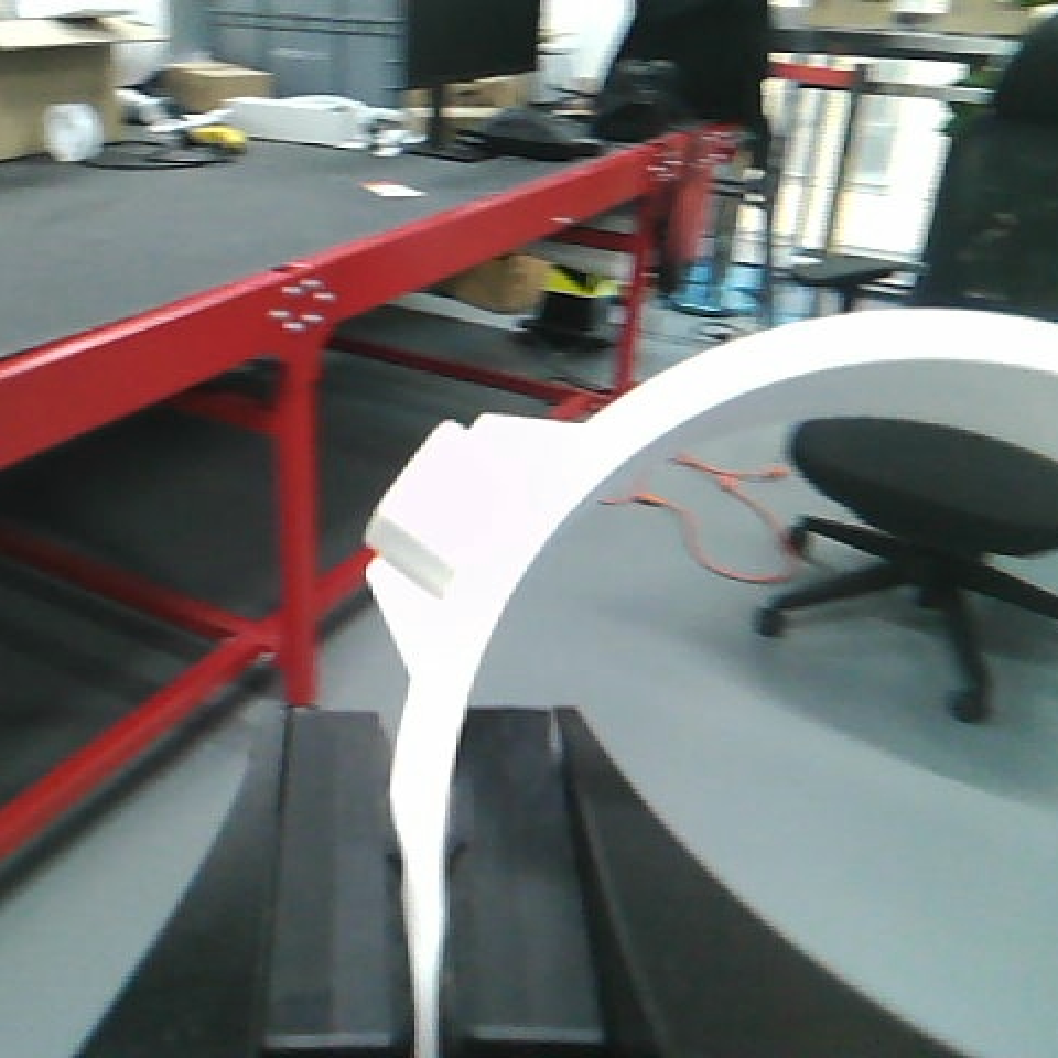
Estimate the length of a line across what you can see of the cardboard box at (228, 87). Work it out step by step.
Actual size ≈ 25.5 cm
Endpoints: (164, 87), (272, 87)
Apparent size = 272 - 164 = 108 px
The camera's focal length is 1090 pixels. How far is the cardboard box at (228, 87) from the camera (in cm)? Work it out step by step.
Distance = focal length · actual size / apparent size = 1090 · 25.5 / 108 = 257.4 cm
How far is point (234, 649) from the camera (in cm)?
170.9
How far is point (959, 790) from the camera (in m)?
1.659
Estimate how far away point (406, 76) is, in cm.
205.8
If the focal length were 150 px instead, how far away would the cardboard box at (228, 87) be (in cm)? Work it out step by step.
Distance = focal length · actual size / apparent size = 150 · 25.5 / 108 = 35.4 cm
